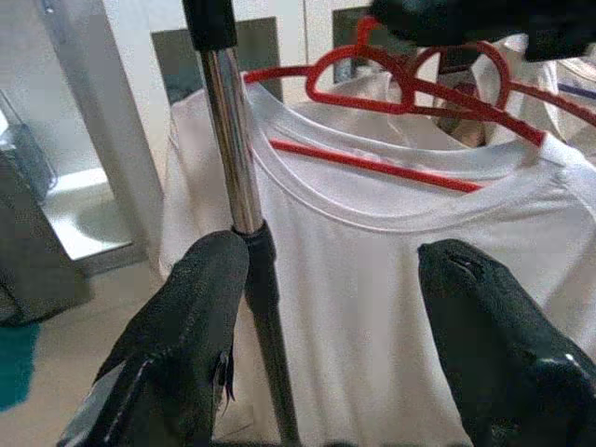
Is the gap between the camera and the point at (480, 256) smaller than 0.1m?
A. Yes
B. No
A. Yes
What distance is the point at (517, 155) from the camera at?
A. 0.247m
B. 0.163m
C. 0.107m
A. 0.247m
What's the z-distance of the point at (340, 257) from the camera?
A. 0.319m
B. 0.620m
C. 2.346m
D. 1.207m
A. 0.319m
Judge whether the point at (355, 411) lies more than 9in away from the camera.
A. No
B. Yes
B. Yes
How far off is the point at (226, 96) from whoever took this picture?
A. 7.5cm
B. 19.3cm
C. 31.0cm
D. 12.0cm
B. 19.3cm
